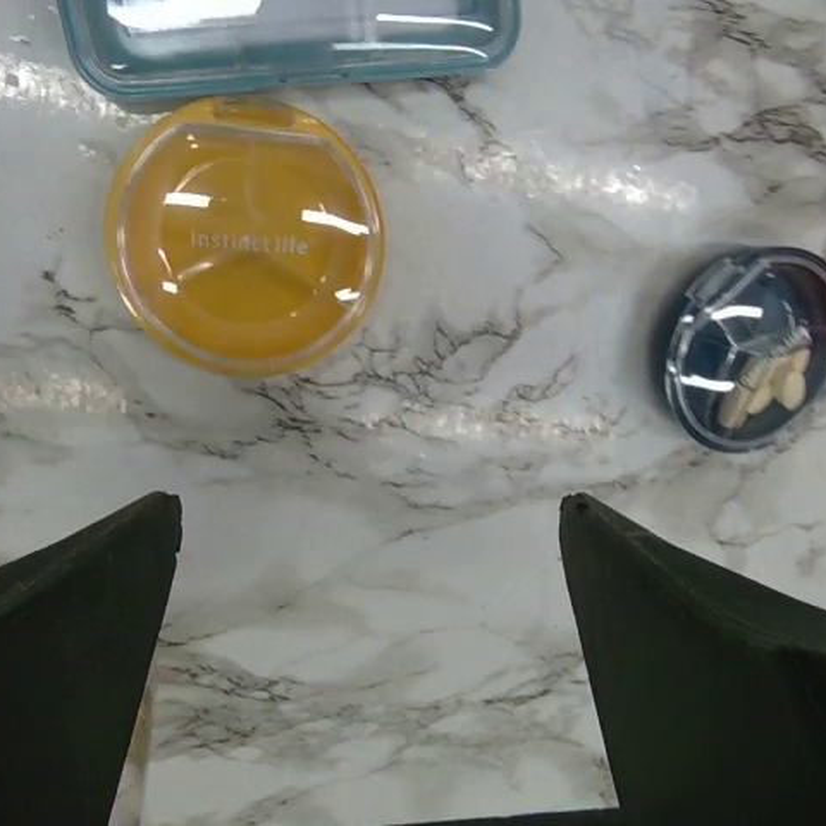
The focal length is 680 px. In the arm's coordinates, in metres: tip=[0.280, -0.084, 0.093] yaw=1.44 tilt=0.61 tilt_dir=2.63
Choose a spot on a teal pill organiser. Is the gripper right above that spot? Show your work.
Teal pill organiser: pixel (141, 50)
Going straight down, the gripper lands at: (316, 405)
Gap right in the picture ≈ -0.043 m
Gap up in the picture ≈ 0.101 m
Picture right, in the arm's axes = (cos(yaw), sin(yaw)) = (cos(1.44), sin(1.44)) = (0.130, 0.991)
Picture up, in the arm's axes = (-sin(yaw), cos(yaw)) = (-0.991, 0.130)
Move = gap right × picture right + gap up × picture up = -0.043 × (0.130, 0.991) + 0.101 × (-0.991, 0.130) = (-0.106, -0.029) m
New position = tip + move = (0.280, -0.084) + (-0.106, -0.029) = (0.174, -0.113) m
Length of the move = √((-0.106)² + (-0.029)²) = 0.110 m
Lined up (within 0.02 m)? 0.110 ≥ 0.02, so no
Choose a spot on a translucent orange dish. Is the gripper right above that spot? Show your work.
Translucent orange dish: pixel (245, 240)
Going straight down, the gripper lands at: (316, 405)
Gap right in the picture ≈ -0.020 m
Gap up in the picture ≈ 0.054 m
Picture right, in the arm's axes = (cos(yaw), sin(yaw)) = (cos(1.44), sin(1.44)) = (0.130, 0.991)
Picture up, in the arm's axes = (-sin(yaw), cos(yaw)) = (-0.991, 0.130)
Move = gap right × picture right + gap up × picture up = -0.020 × (0.130, 0.991) + 0.054 × (-0.991, 0.130) = (-0.056, -0.013) m
New position = tip + move = (0.280, -0.084) + (-0.056, -0.013) = (0.224, -0.097) m
Length of the move = √((-0.056)² + (-0.013)²) = 0.057 m
Lined up (within 0.02 m)? 0.057 ≥ 0.02, so no
